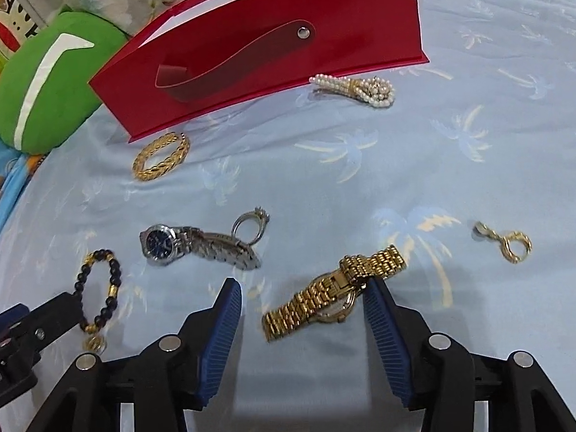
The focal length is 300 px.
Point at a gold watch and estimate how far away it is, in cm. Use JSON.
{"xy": [332, 293], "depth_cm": 12.4}
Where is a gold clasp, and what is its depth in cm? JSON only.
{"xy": [504, 242], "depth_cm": 11.4}
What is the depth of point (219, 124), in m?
0.248
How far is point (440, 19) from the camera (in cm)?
26.2
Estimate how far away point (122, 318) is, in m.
0.156
